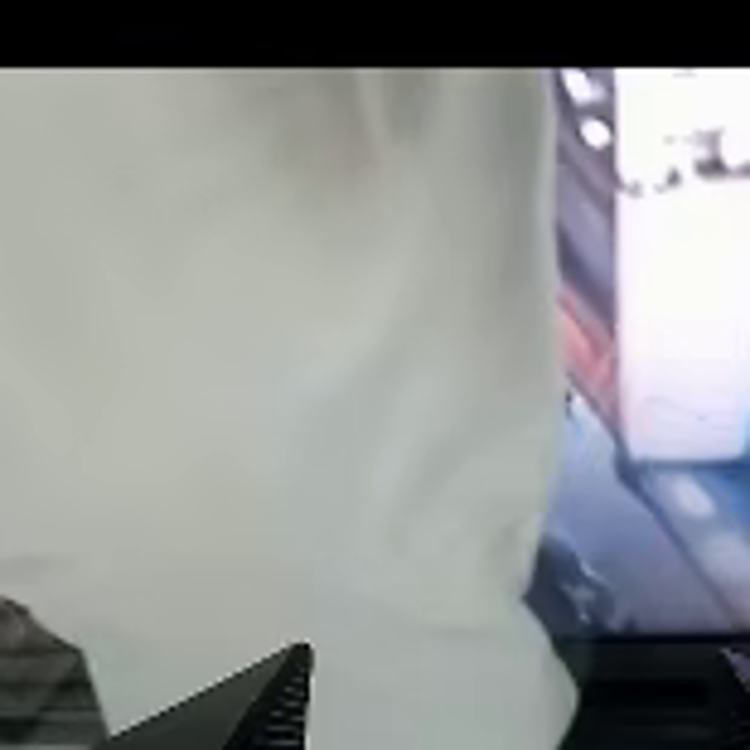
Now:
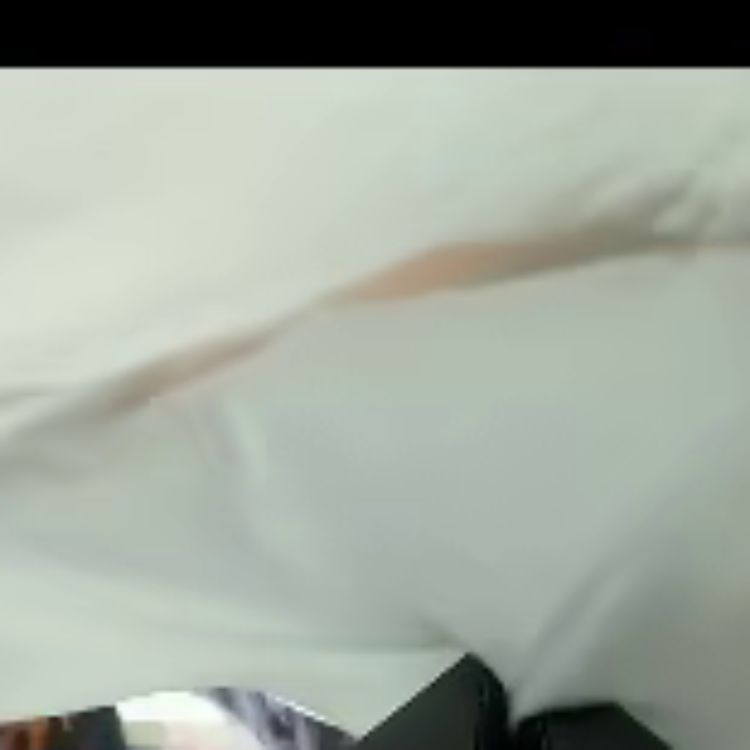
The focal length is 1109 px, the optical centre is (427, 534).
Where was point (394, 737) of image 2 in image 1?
on the gripper
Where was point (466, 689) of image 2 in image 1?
on the gripper
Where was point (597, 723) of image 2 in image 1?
on the gripper
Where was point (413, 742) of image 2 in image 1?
on the gripper
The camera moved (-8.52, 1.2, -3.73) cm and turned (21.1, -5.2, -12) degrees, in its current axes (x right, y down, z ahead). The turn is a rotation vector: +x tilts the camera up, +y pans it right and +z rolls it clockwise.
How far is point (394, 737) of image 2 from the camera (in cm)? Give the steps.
In image 1: it moves with the camera, so can't triangulate
Depth by eye ≈ 13.7 cm
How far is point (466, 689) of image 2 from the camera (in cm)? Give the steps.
In image 1: it moves with the camera, so can't triangulate
Depth by eye ≈ 15.5 cm
